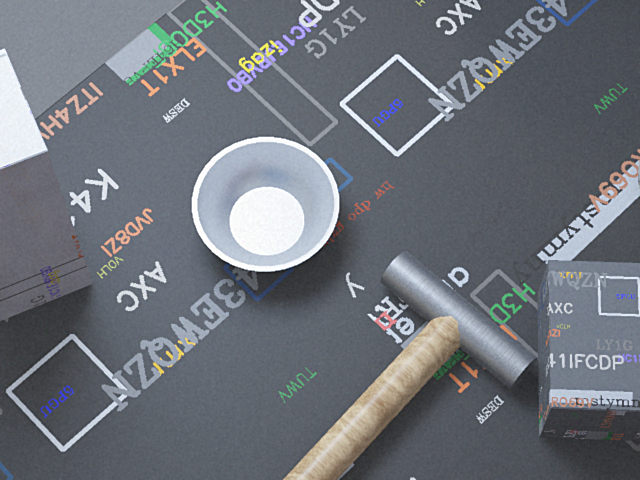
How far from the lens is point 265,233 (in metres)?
1.13

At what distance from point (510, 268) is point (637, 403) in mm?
145

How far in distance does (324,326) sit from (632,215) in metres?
0.22

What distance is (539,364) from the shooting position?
1087 millimetres

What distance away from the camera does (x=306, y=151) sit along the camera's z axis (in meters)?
1.12

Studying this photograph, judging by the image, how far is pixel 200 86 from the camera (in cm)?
117.6

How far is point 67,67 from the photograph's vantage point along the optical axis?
2.09m

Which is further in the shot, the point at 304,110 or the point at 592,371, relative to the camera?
the point at 304,110

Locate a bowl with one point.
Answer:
(265, 204)

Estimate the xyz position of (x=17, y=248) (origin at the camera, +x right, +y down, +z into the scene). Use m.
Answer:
(-0.183, 0.005, 1.025)

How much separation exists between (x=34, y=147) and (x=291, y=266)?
0.22m

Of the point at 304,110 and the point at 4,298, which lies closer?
the point at 4,298

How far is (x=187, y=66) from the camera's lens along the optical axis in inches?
46.56

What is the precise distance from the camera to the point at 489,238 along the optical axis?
1.13 meters

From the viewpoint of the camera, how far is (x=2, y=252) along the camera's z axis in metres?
1.02

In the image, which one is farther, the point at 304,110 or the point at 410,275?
the point at 304,110

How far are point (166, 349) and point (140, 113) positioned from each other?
174 mm

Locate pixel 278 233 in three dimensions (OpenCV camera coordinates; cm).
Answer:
(-2.8, -0.4, 112.8)
